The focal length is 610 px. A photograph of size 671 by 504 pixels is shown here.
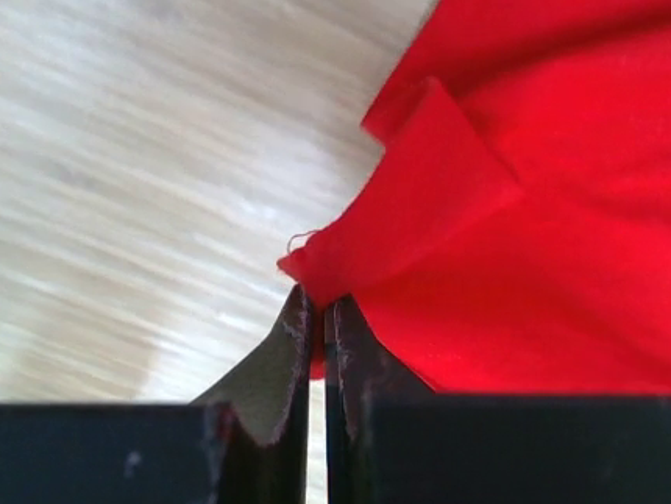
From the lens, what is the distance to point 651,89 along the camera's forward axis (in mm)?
206

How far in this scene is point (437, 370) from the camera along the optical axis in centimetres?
25.4

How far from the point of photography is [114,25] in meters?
0.19

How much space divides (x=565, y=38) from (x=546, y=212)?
0.207 feet

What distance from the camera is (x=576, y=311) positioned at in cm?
24.9

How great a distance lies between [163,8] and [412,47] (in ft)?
0.27

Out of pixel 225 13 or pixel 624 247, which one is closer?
pixel 225 13

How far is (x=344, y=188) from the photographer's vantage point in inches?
8.82

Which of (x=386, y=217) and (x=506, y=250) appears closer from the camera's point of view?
(x=386, y=217)

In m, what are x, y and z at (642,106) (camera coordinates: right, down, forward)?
(0.107, -0.050, 0.209)

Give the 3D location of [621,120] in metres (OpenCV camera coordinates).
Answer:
(0.100, -0.046, 0.212)

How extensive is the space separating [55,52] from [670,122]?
21.1 centimetres

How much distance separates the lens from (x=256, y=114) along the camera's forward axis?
0.688 feet

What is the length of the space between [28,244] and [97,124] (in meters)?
0.06

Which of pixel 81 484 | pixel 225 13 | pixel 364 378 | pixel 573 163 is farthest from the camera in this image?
pixel 573 163

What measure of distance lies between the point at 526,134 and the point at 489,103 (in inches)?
0.74

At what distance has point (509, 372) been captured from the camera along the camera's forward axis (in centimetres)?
25.8

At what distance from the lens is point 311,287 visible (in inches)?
5.78

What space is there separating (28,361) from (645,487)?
0.27 m

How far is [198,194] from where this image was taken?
8.81 inches

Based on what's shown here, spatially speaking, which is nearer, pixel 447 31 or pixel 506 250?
pixel 447 31

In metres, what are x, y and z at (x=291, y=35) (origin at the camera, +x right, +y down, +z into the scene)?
(-0.014, -0.071, 0.196)

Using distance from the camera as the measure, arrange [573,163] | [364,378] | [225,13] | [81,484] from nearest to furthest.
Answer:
[81,484], [364,378], [225,13], [573,163]
